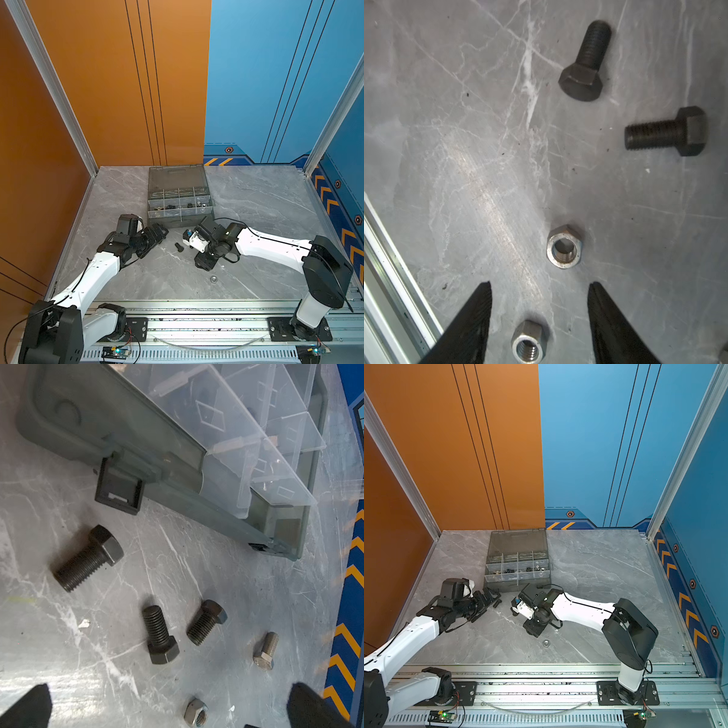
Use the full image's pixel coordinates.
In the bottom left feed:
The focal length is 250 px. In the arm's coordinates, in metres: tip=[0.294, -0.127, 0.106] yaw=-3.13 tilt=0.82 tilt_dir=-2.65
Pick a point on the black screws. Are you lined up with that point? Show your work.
Black screws: pixel (158, 635)
Spot straight below the gripper: (67, 627)
Error right in the picture ≈ 0.064 m
Error up in the picture ≈ -0.020 m
Picture right, in the arm's axes = (cos(yaw), sin(yaw)) = (cos(-3.13), sin(-3.13)) = (-1.000, -0.012)
Picture up, in the arm's axes = (-sin(yaw), cos(yaw)) = (0.012, -1.000)
Move = error right × picture right + error up × picture up = 0.064 × (-1.000, -0.012) + (-0.020) × (0.012, -1.000) = (-0.064, 0.019) m
Goal = tip + move = (0.294, -0.127) + (-0.064, 0.019) = (0.230, -0.108) m
Distance to move = √((-0.064)² + 0.019²) = 0.067 m
Lined up (within 0.02 m)? 0.067 ≥ 0.02, so no
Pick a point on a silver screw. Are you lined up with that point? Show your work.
Silver screw: pixel (267, 650)
Spot straight below the gripper: (67, 627)
Error right in the picture ≈ 0.266 m
Error up in the picture ≈ -0.102 m
Picture right, in the arm's axes = (cos(yaw), sin(yaw)) = (cos(-3.13), sin(-3.13)) = (-1.000, -0.012)
Picture up, in the arm's axes = (-sin(yaw), cos(yaw)) = (0.012, -1.000)
Move = error right × picture right + error up × picture up = 0.266 × (-1.000, -0.012) + (-0.102) × (0.012, -1.000) = (-0.267, 0.099) m
Goal = tip + move = (0.294, -0.127) + (-0.267, 0.099) = (0.027, -0.028) m
Distance to move = √((-0.267)² + 0.099²) = 0.285 m
Lined up (within 0.02 m)? 0.285 ≥ 0.02, so no
